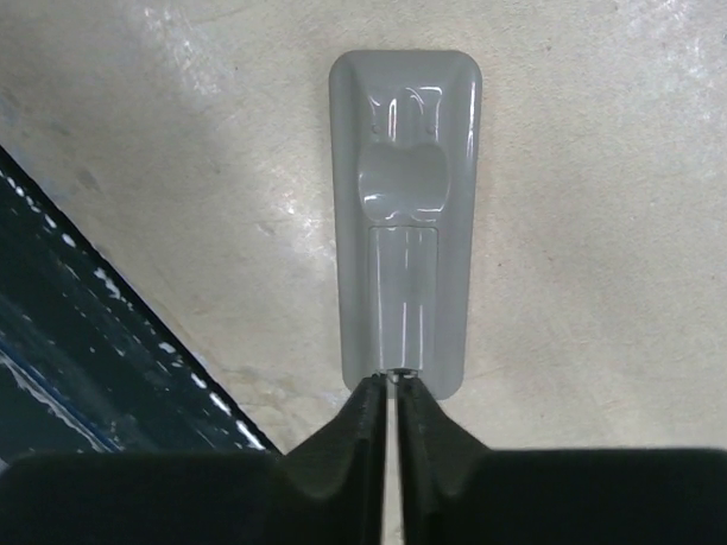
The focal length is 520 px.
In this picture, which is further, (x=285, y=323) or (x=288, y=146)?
(x=285, y=323)

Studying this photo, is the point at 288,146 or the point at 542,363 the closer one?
the point at 288,146

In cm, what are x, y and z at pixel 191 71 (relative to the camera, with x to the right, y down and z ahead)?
(-5.9, -7.0, 18.4)

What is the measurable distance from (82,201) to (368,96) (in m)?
0.122

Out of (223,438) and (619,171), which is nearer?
(619,171)

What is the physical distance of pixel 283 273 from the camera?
0.696 ft

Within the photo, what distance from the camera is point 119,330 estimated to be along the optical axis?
0.227m

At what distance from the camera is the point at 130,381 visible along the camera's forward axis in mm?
237

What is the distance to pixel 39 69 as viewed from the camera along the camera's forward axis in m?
0.189

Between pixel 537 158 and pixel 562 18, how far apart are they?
4.6cm

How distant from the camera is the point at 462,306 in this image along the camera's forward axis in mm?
204

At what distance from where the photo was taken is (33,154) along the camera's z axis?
0.202m

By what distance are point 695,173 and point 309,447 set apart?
172mm

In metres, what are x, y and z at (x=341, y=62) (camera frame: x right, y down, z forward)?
(-0.007, -0.068, 0.169)

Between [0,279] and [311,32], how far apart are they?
6.39 inches

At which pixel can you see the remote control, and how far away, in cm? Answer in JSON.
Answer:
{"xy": [405, 216], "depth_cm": 17.3}

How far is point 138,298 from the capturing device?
22.3 centimetres

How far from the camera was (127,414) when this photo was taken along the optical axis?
244mm
